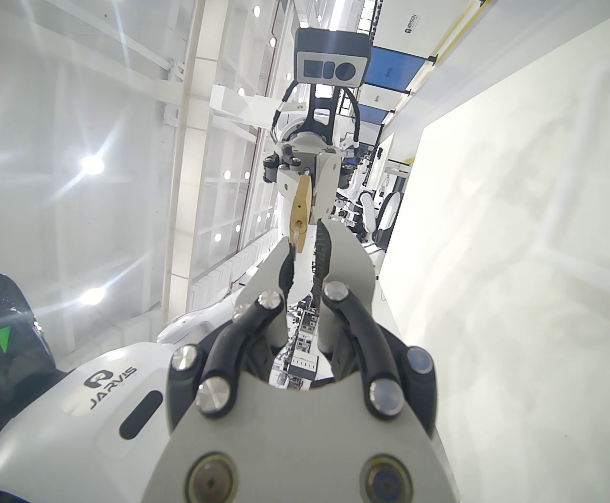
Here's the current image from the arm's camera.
**Guess how far the spot at pixel (100, 179) is from the lens.**
around 2.62 m

**The small pale key at (296, 236) or the spot at pixel (154, 275), farther from camera?**
the spot at pixel (154, 275)

**What is the distance between the camera and the spot at pixel (88, 261)?**
around 2.75 m

**Of the spot at pixel (509, 470) and the spot at pixel (250, 193), which sits deeper in the scene?**
the spot at pixel (250, 193)

**Work out how far the spot at pixel (217, 19) is from the camera's viewpoint.**
around 2.92 m

**Tell me the distance from the viewpoint to the spot at pixel (292, 250).**
around 0.12 m

**Distance of the small pale key at (296, 236) relative to the spot at pixel (100, 179)?**
around 3.59 m

